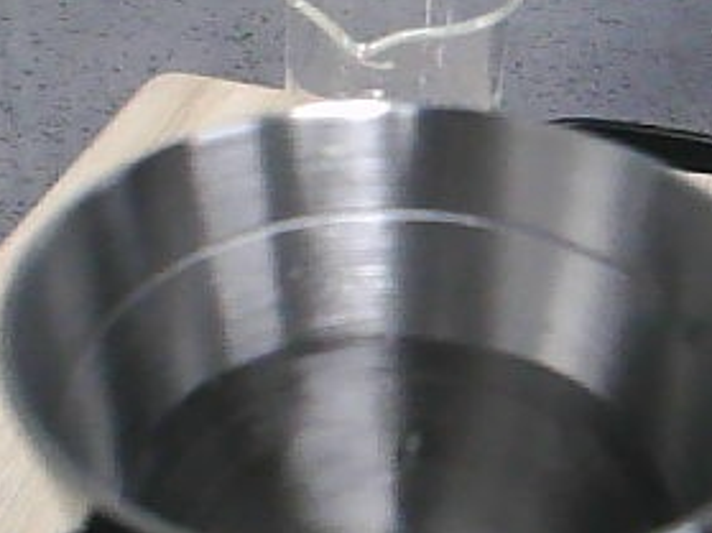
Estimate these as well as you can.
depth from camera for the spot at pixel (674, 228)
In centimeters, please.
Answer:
9.1 centimeters
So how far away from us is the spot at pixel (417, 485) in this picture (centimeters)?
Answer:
10.1 centimeters
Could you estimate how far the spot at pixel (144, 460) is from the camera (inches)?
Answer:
4.0 inches
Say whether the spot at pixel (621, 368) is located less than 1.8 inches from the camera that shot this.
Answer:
No
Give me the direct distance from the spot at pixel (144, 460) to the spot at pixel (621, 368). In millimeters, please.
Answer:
38 millimeters
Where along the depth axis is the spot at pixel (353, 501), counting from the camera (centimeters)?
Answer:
10.0 centimeters
